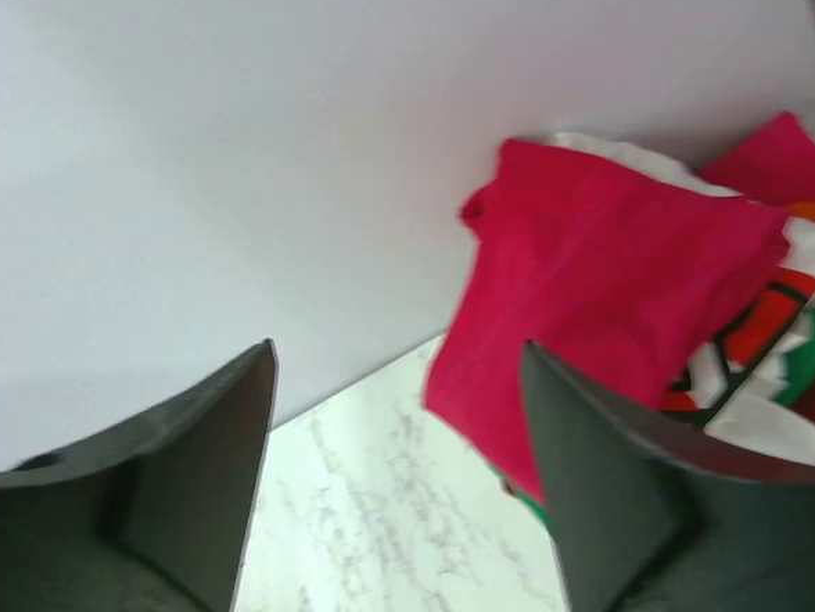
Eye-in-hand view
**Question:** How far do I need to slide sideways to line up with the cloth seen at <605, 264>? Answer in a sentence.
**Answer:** The left/right gap between the gripper fingers and the cloth seen at <605, 264> measures 12.9 cm to the right.

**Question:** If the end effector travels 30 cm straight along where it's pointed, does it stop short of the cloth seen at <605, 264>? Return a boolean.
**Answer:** false

